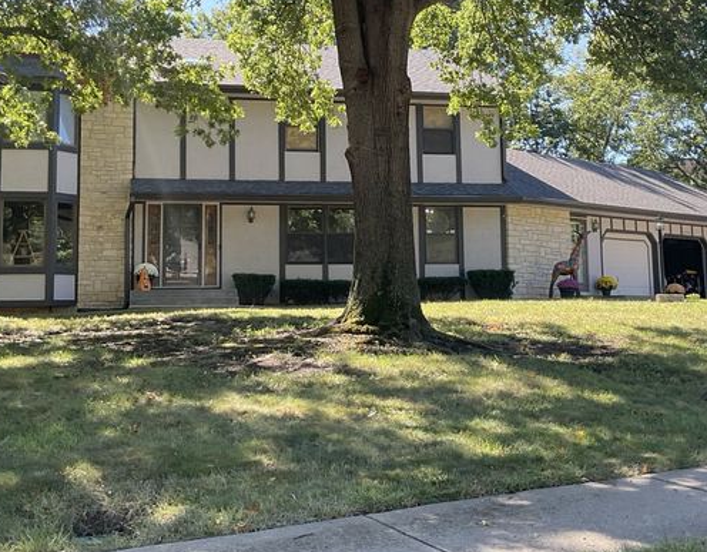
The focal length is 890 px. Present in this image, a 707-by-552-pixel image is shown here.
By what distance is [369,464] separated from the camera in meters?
6.31

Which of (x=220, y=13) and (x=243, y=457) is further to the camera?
(x=220, y=13)

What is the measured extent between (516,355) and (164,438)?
5.18m

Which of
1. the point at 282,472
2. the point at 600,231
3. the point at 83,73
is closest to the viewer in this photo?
the point at 282,472

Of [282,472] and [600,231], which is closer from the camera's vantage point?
[282,472]

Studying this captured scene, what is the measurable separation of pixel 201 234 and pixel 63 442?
16427mm

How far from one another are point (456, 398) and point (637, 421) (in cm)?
162

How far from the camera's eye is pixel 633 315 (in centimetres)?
1512

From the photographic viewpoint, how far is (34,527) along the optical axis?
16.1ft

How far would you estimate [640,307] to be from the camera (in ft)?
55.1

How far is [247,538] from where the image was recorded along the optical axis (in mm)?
4760

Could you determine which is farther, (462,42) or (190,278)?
(190,278)

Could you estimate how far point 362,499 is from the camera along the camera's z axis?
17.9ft

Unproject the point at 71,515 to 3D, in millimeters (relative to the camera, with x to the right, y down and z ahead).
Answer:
(-1581, 1341, 5149)

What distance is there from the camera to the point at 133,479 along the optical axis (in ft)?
19.1

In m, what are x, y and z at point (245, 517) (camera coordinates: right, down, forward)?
(-0.60, 1.35, 5.12)

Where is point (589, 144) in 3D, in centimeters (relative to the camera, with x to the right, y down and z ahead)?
(1141, -634, 4267)

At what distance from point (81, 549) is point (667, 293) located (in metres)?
25.9

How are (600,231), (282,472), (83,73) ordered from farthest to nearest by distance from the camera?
1. (600,231)
2. (83,73)
3. (282,472)

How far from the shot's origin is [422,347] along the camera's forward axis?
10.8m

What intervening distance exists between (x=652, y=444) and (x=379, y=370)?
3.13 meters

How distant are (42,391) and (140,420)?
1.73 metres

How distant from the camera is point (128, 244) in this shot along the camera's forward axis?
2199cm
